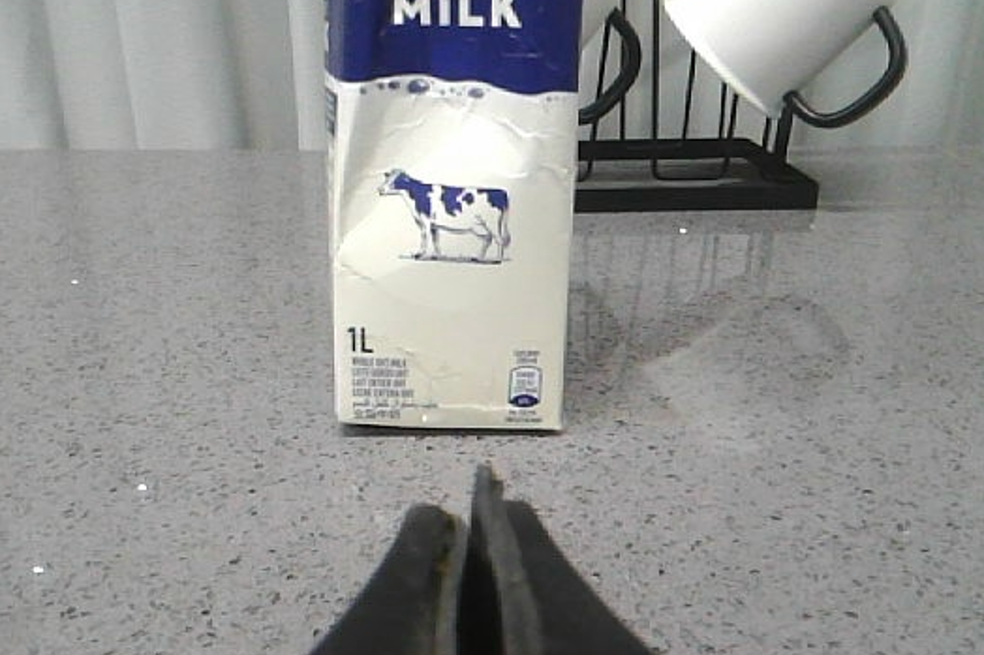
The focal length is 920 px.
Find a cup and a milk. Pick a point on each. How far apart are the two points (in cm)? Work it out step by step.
Cup: pixel (768, 12), depth ≈ 47.0 cm
Milk: pixel (451, 40), depth ≈ 25.0 cm
Difference across the image ≈ 18.1 cm
Depth difference = 47.0 − 25.0 = 22.0 cm
Straight-line distance = √(difference across the image² + depth difference²) = √(18.1² + 22.0²) = 28.5 cm
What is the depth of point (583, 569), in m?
0.240
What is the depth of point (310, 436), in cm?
30.3
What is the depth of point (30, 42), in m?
0.653
